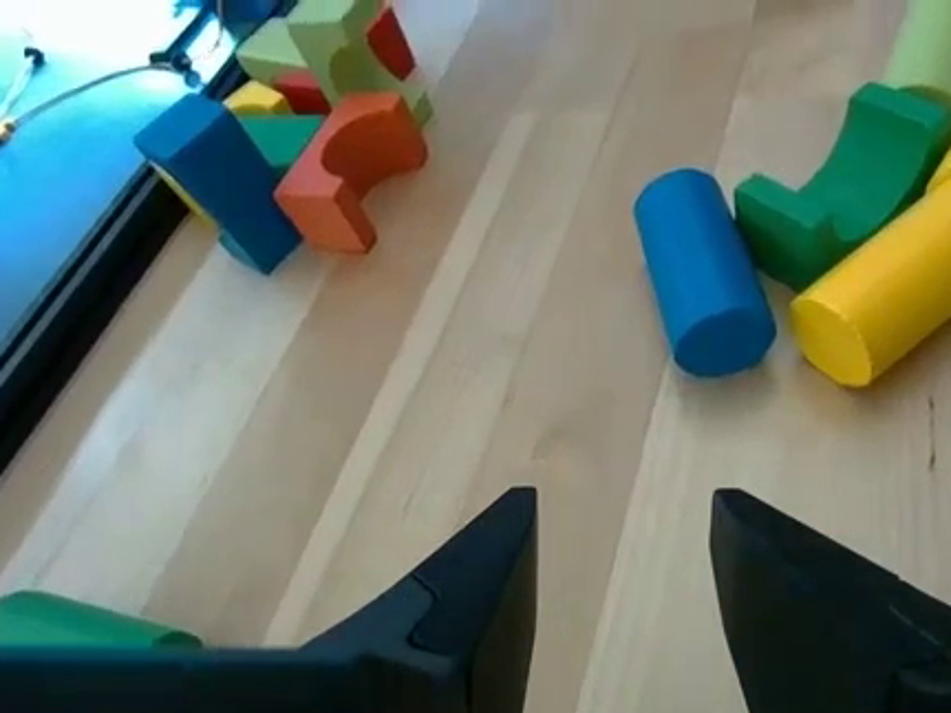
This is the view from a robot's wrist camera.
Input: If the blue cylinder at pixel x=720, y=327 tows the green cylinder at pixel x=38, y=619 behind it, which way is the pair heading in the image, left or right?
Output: right
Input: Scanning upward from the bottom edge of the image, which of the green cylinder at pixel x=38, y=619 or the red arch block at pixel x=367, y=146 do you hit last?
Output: the red arch block
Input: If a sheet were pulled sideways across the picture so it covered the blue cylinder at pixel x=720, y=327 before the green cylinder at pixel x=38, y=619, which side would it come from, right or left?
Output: right
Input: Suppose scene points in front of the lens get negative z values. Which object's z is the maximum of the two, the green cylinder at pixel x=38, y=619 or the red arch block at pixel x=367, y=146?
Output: the green cylinder
